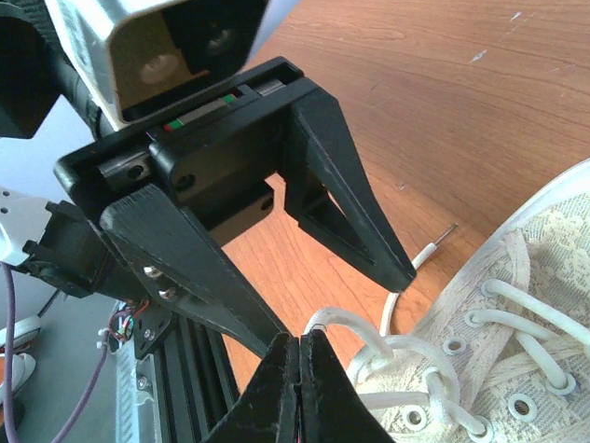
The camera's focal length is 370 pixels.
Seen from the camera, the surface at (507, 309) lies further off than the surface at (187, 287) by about 3 cm.
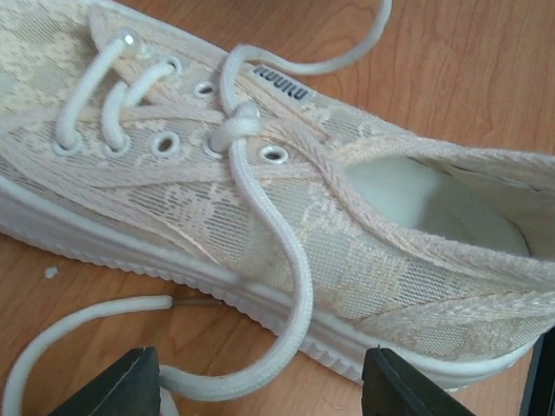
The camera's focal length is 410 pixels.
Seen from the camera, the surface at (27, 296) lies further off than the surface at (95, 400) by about 8 cm.
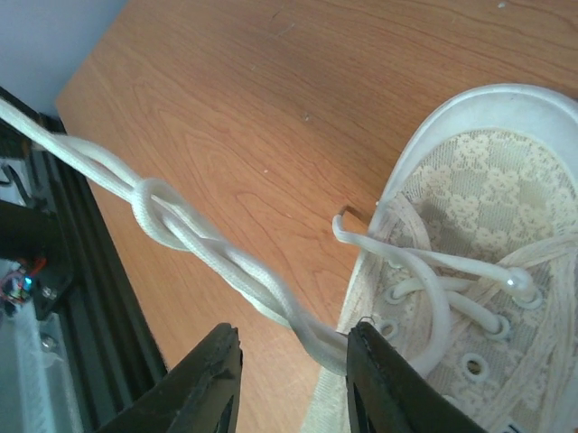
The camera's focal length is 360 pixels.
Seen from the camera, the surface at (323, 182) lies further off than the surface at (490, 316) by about 12 cm.
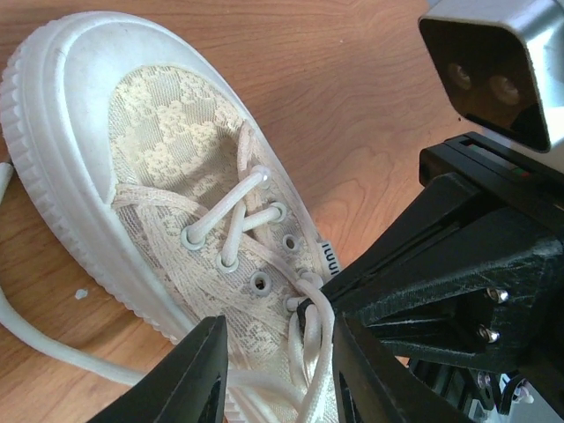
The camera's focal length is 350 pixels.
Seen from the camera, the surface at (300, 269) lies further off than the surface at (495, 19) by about 7 cm.
